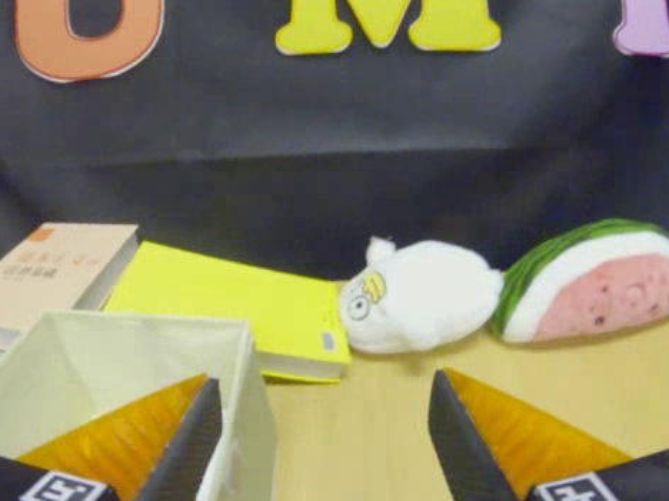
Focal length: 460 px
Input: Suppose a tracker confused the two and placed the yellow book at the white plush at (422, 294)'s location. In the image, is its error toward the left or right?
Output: right
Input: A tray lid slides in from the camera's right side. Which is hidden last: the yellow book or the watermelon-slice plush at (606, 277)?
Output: the yellow book
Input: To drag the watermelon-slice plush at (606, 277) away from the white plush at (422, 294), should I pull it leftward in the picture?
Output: no
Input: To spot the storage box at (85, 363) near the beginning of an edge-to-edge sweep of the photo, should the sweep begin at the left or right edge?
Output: left
